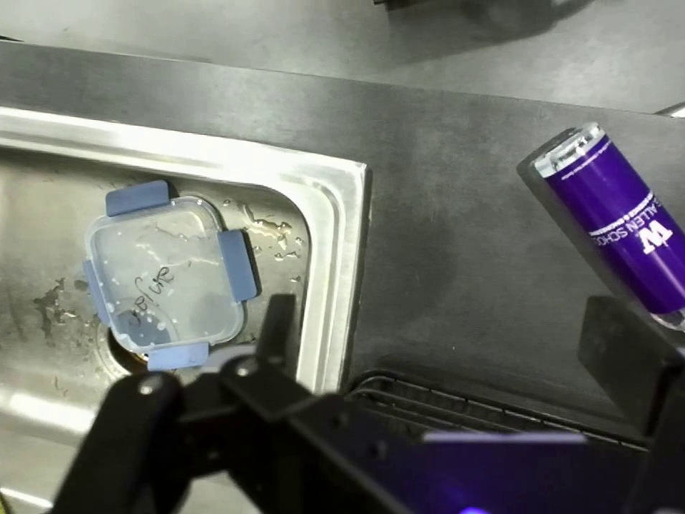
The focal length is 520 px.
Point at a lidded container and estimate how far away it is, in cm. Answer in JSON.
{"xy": [165, 271], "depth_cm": 59.5}
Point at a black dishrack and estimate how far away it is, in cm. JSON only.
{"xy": [458, 398], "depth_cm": 38.8}
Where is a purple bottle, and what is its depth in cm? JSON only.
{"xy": [633, 225], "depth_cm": 34.0}
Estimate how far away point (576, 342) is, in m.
0.41
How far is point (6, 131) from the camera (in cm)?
45.7
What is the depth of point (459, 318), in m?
0.42
